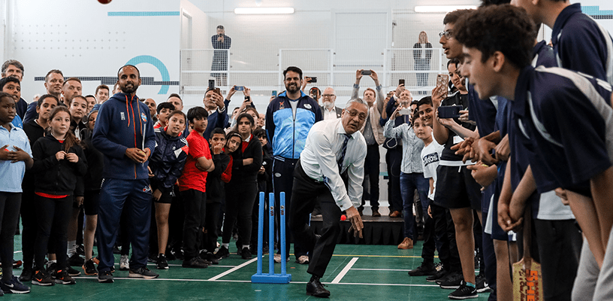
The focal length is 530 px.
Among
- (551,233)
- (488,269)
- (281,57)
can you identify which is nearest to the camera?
(551,233)

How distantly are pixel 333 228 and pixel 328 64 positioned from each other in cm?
1069

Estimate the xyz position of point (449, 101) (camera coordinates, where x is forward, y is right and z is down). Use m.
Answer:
(4.58, 1.23, -0.42)

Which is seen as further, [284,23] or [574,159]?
[284,23]

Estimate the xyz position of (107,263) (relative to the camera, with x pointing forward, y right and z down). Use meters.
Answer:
(5.16, -1.93, 1.10)

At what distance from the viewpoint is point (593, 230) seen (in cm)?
159

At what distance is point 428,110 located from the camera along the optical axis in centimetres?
536

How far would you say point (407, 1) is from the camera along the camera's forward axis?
1566 centimetres

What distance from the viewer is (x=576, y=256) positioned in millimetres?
1926

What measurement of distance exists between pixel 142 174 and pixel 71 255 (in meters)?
1.50

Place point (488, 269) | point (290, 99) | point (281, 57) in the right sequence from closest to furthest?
point (488, 269) < point (290, 99) < point (281, 57)

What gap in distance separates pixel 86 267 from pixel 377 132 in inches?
203

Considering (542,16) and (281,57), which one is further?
(281,57)

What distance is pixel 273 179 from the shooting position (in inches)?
247

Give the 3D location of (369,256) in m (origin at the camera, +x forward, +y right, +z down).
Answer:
(7.15, 0.85, 1.43)

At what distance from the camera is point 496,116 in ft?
9.18

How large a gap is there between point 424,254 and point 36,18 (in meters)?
13.6

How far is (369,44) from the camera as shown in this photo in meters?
15.3

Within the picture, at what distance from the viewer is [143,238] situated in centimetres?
543

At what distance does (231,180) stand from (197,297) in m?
2.47

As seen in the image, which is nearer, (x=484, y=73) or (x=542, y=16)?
(x=484, y=73)

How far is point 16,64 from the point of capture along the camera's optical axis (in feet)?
21.0

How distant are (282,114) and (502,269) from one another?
3807 millimetres
